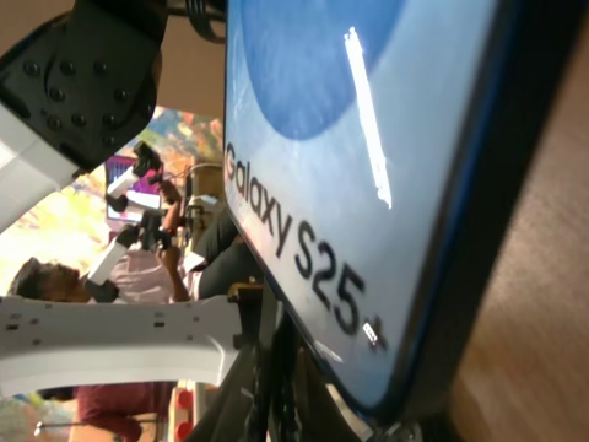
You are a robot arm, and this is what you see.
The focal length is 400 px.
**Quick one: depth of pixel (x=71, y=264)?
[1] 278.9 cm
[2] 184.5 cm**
1

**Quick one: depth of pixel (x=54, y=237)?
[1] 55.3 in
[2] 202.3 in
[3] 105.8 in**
3

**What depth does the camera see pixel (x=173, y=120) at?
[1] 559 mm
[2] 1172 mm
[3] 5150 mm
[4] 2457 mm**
4

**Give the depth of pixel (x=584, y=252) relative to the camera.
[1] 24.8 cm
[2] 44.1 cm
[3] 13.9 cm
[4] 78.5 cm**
1

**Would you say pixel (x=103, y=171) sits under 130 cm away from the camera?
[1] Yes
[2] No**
2

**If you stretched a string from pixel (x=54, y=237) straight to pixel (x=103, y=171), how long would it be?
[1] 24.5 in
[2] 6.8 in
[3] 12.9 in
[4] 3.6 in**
1

